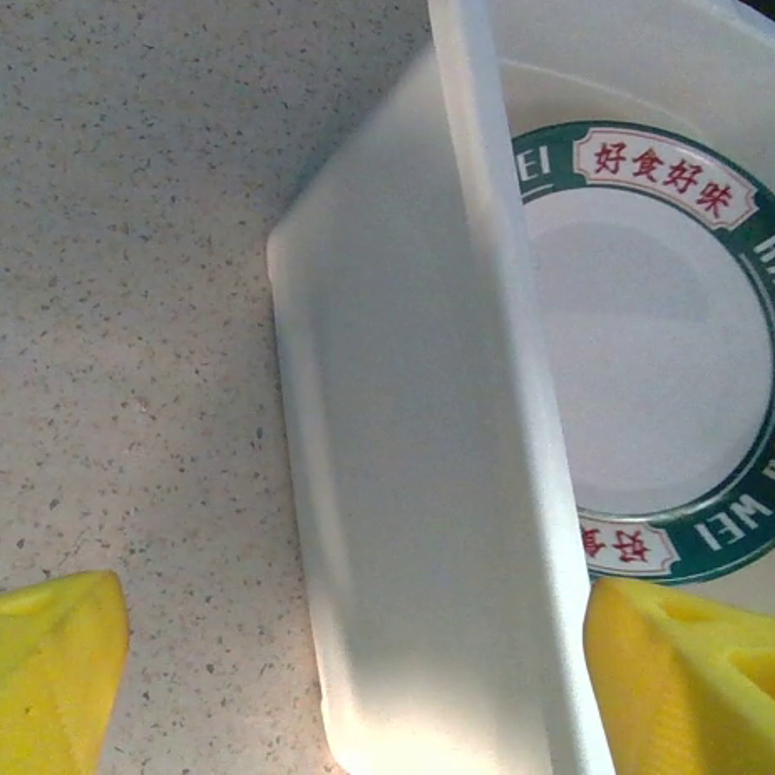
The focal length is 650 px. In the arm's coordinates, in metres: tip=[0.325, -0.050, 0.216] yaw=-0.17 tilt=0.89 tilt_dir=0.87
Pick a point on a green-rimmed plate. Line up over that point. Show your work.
Green-rimmed plate: pixel (646, 359)
Going straight down, the gripper lands at: (87, 568)
Gap right in the image ≈ 0.179 m
Gap up in the image ≈ 0.081 m
Image right, in the arm's axes = (cos(yaw), sin(yaw)) = (cos(-0.17), sin(-0.17)) = (0.986, -0.169)
Image up, in the arm's axes = (-sin(yaw), cos(yaw)) = (0.169, 0.986)
Move = gap right × image right + gap up × image up = 0.179 × (0.986, -0.169) + 0.081 × (0.169, 0.986) = (0.190, 0.050) m
Goal = tip + move = (0.325, -0.050) + (0.190, 0.050) = (0.515, 0.000) m
Length of the move = √(0.190² + 0.050²) = 0.196 m
Lined up before the move (within 0.02 m)? 0.196 ≥ 0.02, so no
